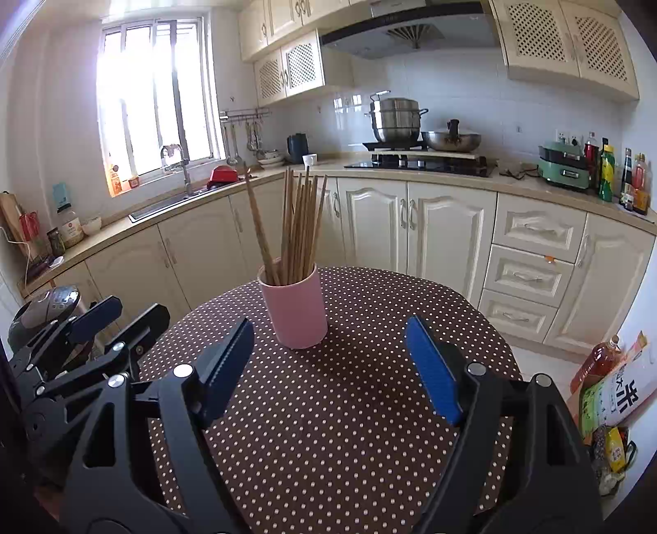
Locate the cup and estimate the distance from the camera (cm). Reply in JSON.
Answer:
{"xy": [295, 310], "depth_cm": 31.6}

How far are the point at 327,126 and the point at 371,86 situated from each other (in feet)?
1.737

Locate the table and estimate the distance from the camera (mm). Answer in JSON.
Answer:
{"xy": [349, 431], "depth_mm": 222}

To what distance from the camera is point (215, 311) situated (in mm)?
447

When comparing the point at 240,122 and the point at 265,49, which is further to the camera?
the point at 240,122

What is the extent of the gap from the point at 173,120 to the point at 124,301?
1.336m

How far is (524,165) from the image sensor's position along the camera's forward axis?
100.8 centimetres

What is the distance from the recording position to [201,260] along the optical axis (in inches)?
49.16

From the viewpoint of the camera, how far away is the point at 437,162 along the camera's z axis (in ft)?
3.682

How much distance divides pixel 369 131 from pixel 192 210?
1317 millimetres

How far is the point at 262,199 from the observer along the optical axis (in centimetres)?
147.1

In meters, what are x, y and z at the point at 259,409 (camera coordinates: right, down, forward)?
(-0.086, 0.189, 0.256)

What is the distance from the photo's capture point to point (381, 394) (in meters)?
0.261

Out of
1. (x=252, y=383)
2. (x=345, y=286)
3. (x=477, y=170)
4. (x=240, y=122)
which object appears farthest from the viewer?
(x=240, y=122)

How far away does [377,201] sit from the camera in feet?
4.026

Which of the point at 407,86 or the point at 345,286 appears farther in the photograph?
the point at 407,86

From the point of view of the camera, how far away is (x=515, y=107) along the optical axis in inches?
37.83

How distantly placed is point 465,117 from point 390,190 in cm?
73.9

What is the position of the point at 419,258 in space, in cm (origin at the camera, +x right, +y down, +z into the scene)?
(43.8, 2.3, 120.3)
